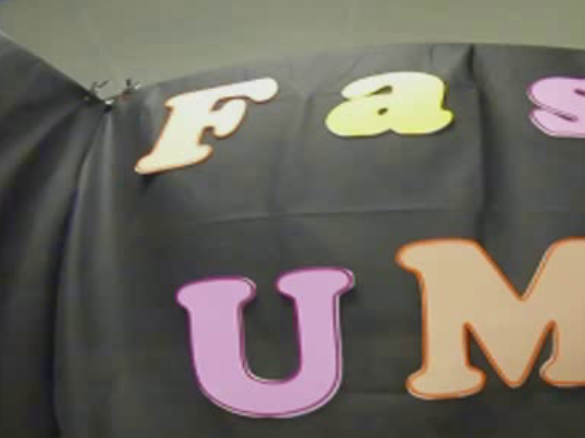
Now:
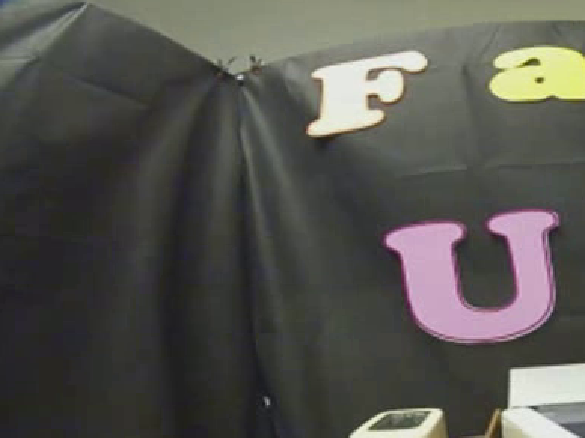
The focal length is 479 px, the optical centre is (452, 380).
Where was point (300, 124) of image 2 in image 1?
[134, 158]
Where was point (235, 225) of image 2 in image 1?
[53, 265]
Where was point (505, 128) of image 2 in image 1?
[324, 168]
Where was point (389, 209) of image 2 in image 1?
[188, 260]
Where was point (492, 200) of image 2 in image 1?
[288, 255]
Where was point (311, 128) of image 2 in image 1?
[140, 164]
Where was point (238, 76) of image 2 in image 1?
[107, 101]
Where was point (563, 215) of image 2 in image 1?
[359, 275]
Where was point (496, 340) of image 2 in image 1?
[279, 416]
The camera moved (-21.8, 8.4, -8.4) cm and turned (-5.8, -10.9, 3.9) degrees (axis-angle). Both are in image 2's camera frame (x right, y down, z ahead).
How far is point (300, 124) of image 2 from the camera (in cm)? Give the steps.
Same point in image 1: (134, 158)
Lens distortion: too large to triangulate
Depth ≈ 83.3 cm
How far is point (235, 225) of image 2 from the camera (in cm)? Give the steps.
Same point in image 1: (53, 265)
Lens distortion: too large to triangulate
Depth ≈ 86.9 cm
